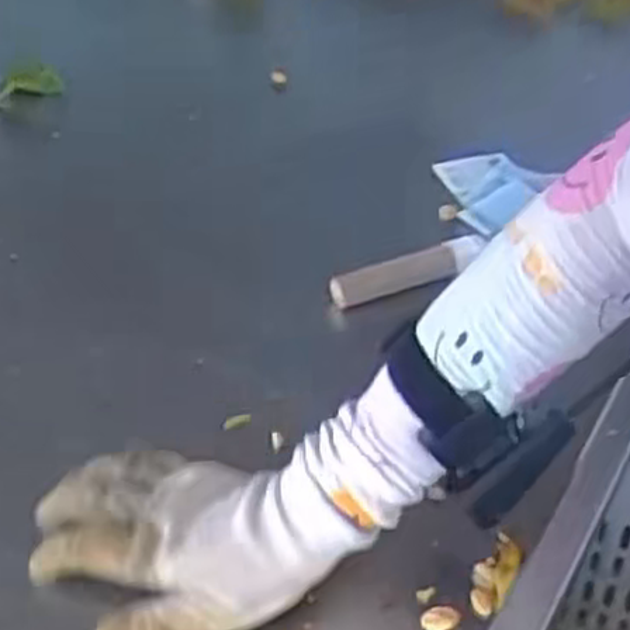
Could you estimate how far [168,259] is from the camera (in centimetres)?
100.0

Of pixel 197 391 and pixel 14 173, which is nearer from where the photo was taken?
pixel 197 391

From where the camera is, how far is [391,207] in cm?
111.1

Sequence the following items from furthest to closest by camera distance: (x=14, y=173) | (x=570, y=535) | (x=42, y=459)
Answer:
(x=14, y=173) > (x=42, y=459) > (x=570, y=535)

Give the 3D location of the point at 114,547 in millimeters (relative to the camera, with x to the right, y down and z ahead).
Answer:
(-99, 115, 511)

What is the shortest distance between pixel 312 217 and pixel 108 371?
1.466ft

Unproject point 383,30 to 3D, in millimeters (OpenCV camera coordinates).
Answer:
(68, -281, 1066)

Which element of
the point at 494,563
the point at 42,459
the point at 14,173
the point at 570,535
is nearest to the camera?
the point at 570,535

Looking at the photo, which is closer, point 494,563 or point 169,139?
point 494,563

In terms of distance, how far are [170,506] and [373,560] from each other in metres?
0.11

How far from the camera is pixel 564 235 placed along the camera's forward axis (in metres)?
0.44

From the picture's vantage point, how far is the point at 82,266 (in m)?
0.95

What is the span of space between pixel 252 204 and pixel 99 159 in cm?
15.0

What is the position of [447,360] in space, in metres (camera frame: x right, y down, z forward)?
(0.059, 0.021, 0.466)

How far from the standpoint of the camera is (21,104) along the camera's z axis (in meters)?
0.97

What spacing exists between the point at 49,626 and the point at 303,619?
0.423 ft

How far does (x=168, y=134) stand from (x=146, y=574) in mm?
550

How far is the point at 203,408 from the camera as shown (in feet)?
2.11

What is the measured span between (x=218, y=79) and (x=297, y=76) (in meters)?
0.09

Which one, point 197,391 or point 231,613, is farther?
point 197,391

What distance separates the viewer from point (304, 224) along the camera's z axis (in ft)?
3.46

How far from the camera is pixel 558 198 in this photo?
44.6 cm

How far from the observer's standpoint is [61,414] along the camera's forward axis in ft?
2.09
